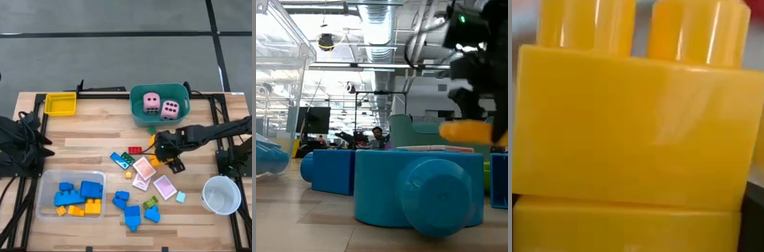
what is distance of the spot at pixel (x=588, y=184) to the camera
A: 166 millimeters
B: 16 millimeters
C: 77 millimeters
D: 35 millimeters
C
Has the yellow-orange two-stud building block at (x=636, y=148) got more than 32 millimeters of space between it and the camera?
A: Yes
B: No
A
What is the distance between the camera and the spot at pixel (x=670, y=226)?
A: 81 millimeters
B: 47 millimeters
A
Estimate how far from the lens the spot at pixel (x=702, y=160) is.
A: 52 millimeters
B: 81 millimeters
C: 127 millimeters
B
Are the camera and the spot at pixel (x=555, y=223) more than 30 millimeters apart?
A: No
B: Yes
B
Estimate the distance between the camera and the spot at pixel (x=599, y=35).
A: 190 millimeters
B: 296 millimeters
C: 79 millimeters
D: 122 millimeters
C
